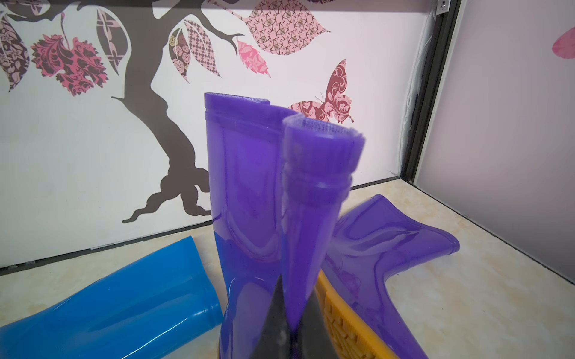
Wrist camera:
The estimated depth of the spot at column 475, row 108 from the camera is 0.454 m.
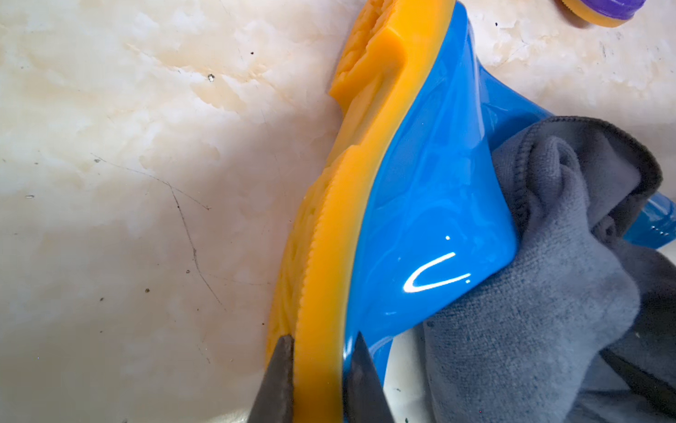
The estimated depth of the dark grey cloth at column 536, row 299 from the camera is 0.135 m.
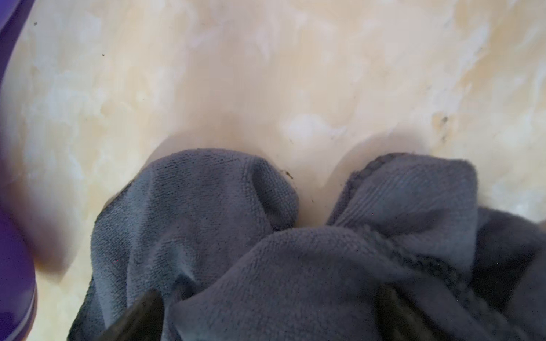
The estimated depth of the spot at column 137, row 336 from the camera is 0.076 m.
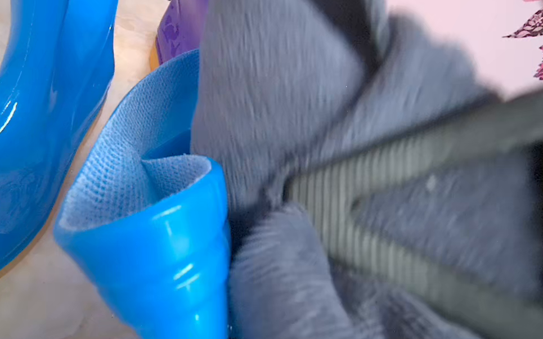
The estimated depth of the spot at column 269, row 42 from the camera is 0.083 m.
